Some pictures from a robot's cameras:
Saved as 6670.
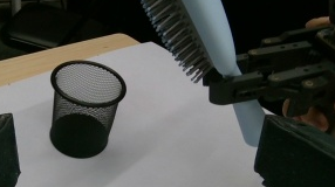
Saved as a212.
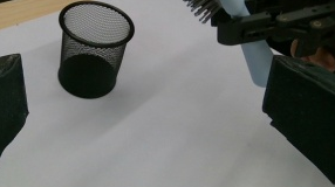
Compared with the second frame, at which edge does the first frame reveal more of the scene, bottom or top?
top
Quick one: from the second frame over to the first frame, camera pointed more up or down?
up
